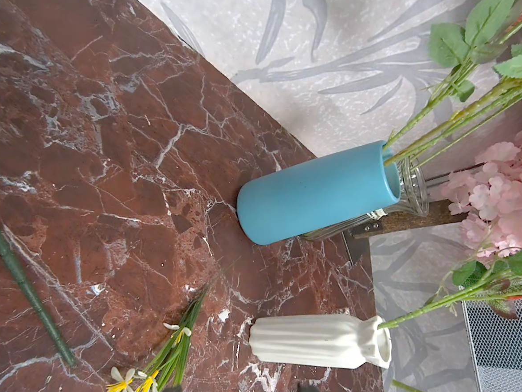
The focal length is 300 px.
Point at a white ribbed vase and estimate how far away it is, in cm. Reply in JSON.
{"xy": [338, 340], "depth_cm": 34.4}
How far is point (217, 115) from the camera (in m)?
0.481
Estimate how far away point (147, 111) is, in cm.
38.0
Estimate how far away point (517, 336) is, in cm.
58.9
